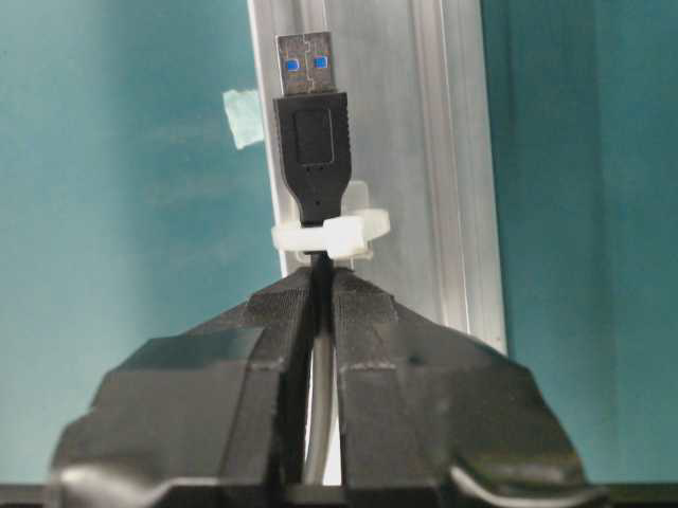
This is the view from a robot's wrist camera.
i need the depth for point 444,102 approx. 18 cm
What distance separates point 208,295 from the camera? approx. 21 cm
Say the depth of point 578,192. approx. 21 cm
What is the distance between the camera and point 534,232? approx. 21 cm
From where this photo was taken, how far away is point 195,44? approx. 20 cm
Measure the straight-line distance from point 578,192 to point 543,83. approx. 4 cm
